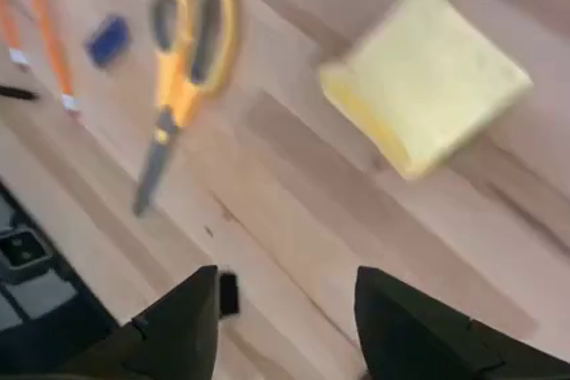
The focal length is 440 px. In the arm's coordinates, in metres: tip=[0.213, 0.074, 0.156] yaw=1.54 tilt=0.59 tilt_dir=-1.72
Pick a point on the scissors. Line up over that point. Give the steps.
Scissors: at (194, 48)
Where the gripper would land: (441, 172)
Offset right in the picture ≈ -0.172 m
Offset up in the picture ≈ 0.071 m
Picture right, in the arm's axes = (cos(yaw), sin(yaw)) = (cos(1.54), sin(1.54)) = (0.031, 1.000)
Picture up, in the arm's axes = (-sin(yaw), cos(yaw)) = (-1.000, 0.031)
Move = offset right × picture right + offset up × picture up = -0.172 × (0.031, 1.000) + 0.071 × (-1.000, 0.031) = (-0.076, -0.170) m
Goal = tip + move = (0.213, 0.074) + (-0.076, -0.170) = (0.137, -0.096) m
Length of the move = √((-0.076)² + (-0.170)²) = 0.186 m
Lined up before the move (within 0.02 m)? 0.186 ≥ 0.02, so no
